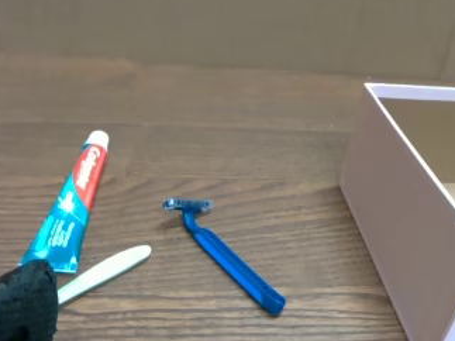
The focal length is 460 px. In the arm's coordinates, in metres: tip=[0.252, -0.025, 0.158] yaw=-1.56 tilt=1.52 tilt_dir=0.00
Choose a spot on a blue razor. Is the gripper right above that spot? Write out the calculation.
Blue razor: pixel (227, 255)
Going straight down, the gripper lands: below the image
Gap right in the image ≈ -0.014 m
Gap up in the image ≈ 0.165 m
Image right, in the arm's axes = (cos(yaw), sin(yaw)) = (cos(-1.56), sin(-1.56)) = (0.011, -1.000)
Image up, in the arm's axes = (-sin(yaw), cos(yaw)) = (1.000, 0.011)
Move = gap right * image right + gap up * image up = -0.014 * (0.011, -1.000) + 0.165 * (1.000, 0.011) = (0.165, 0.016) m
Goal = tip + move = (0.252, -0.025) + (0.165, 0.016) = (0.417, -0.009) m
Distance to move = sqrt(0.165^2 + 0.016^2) = 0.166 m
Lined up (within 0.02 m)? 0.166 >= 0.02, so no
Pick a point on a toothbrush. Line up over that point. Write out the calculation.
Toothbrush: pixel (107, 271)
Going straight down, the gripper lands: below the image
Gap right in the image ≈ -0.088 m
Gap up in the image ≈ 0.141 m
Image right, in the arm's axes = (cos(yaw), sin(yaw)) = (cos(-1.56), sin(-1.56)) = (0.011, -1.000)
Image up, in the arm's axes = (-sin(yaw), cos(yaw)) = (1.000, 0.011)
Move = gap right * image right + gap up * image up = -0.088 * (0.011, -1.000) + 0.141 * (1.000, 0.011) = (0.140, 0.090) m
Goal = tip + move = (0.252, -0.025) + (0.140, 0.090) = (0.392, 0.065) m
Distance to move = sqrt(0.140^2 + 0.090^2) = 0.166 m
Lined up already (within 0.02 m)? 0.166 >= 0.02, so no
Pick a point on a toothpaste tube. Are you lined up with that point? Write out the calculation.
Toothpaste tube: pixel (73, 213)
Going straight down, the gripper lands: below the image
Gap right in the image ≈ -0.124 m
Gap up in the image ≈ 0.181 m
Image right, in the arm's axes = (cos(yaw), sin(yaw)) = (cos(-1.56), sin(-1.56)) = (0.011, -1.000)
Image up, in the arm's axes = (-sin(yaw), cos(yaw)) = (1.000, 0.011)
Move = gap right * image right + gap up * image up = -0.124 * (0.011, -1.000) + 0.181 * (1.000, 0.011) = (0.180, 0.126) m
Goal = tip + move = (0.252, -0.025) + (0.180, 0.126) = (0.432, 0.101) m
Distance to move = sqrt(0.180^2 + 0.126^2) = 0.220 m
Lined up (within 0.02 m)? 0.220 >= 0.02, so no
